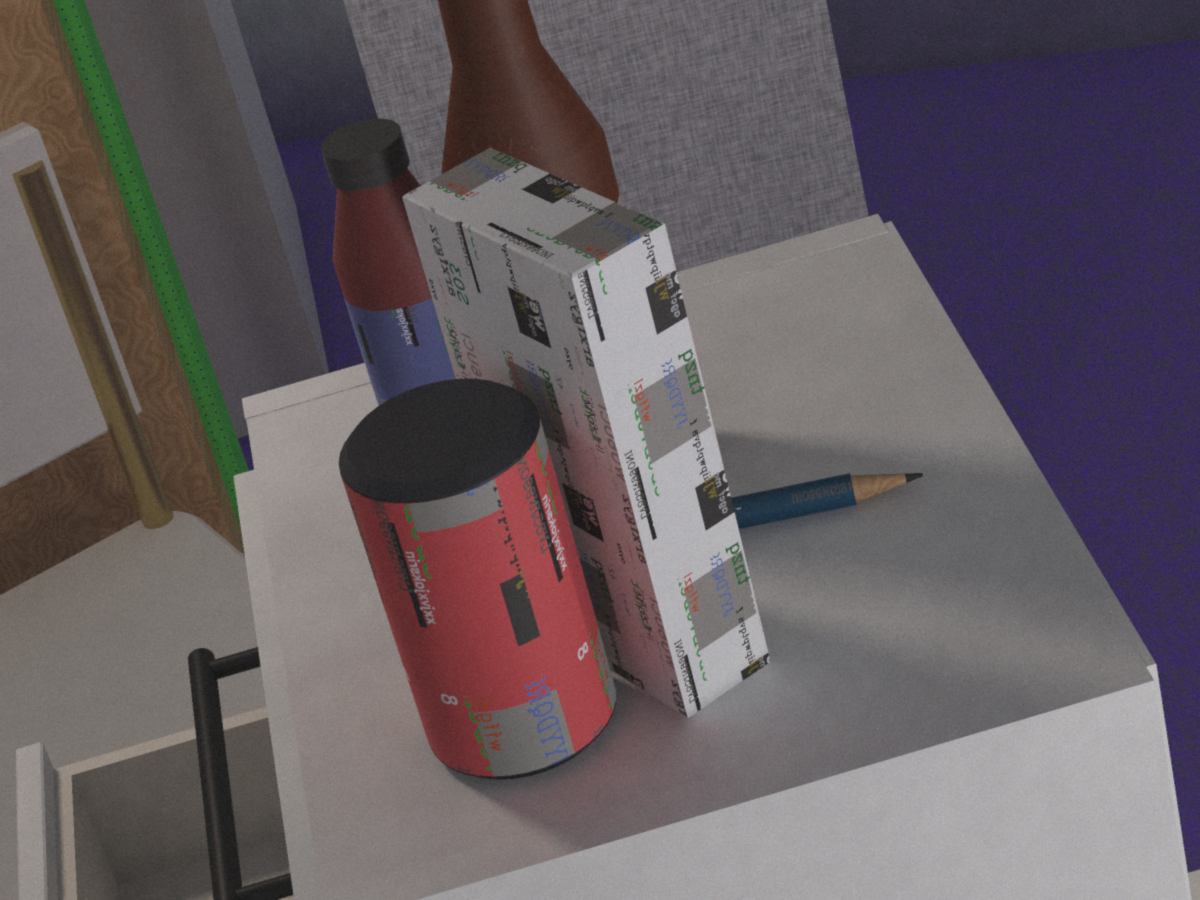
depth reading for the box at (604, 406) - 91.0 cm
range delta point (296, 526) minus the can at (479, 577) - 20.7 cm
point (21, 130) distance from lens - 238.4 cm
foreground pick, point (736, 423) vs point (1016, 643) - point (1016, 643)
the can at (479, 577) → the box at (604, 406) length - 6.8 cm
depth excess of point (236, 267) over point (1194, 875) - 184.4 cm
